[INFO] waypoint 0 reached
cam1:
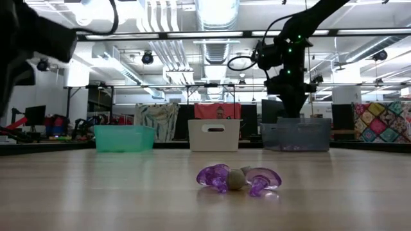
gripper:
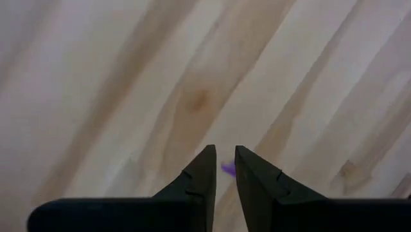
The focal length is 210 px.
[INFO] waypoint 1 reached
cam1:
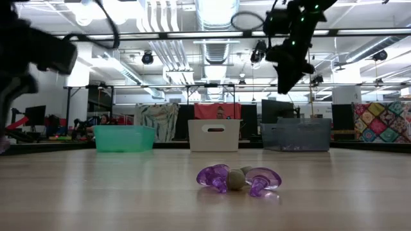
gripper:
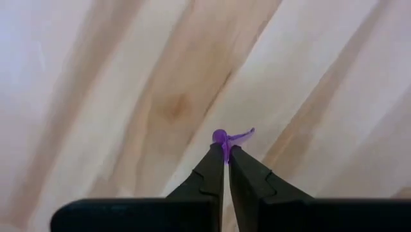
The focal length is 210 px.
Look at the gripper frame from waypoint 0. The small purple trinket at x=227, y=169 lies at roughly 18.1 centimeters from the camera.
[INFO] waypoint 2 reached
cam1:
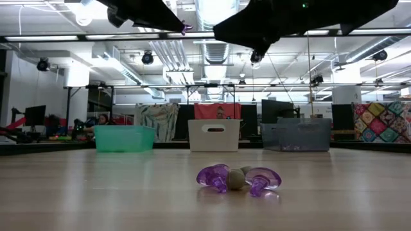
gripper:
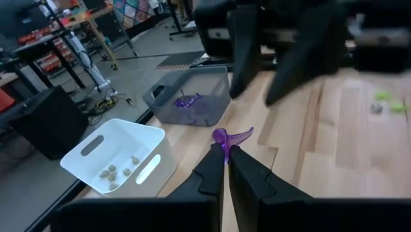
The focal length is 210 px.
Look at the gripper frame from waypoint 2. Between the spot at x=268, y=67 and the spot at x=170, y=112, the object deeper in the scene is the spot at x=268, y=67.
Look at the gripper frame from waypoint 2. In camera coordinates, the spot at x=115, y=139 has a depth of 48.1 centimeters.
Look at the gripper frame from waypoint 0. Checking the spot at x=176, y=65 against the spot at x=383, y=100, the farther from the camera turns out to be the spot at x=383, y=100.
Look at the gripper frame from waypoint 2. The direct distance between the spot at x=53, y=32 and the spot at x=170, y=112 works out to 330.2 centimeters.
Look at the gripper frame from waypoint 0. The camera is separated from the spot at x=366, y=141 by 20.1 centimeters.
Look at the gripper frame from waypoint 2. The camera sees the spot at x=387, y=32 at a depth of 14.3 centimeters.
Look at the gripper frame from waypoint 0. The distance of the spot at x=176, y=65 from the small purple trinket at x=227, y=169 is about 9.6 centimeters.
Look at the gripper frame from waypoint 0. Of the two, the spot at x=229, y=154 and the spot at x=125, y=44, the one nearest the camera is the spot at x=125, y=44.
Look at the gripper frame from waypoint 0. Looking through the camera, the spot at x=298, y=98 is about 17.8 centimeters away.
